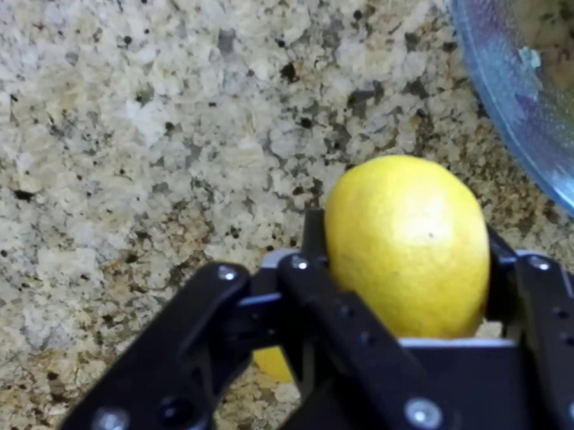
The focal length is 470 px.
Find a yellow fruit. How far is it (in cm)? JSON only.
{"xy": [405, 227], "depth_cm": 13.1}
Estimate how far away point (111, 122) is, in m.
0.259
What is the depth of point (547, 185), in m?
0.168
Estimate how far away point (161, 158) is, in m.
0.266
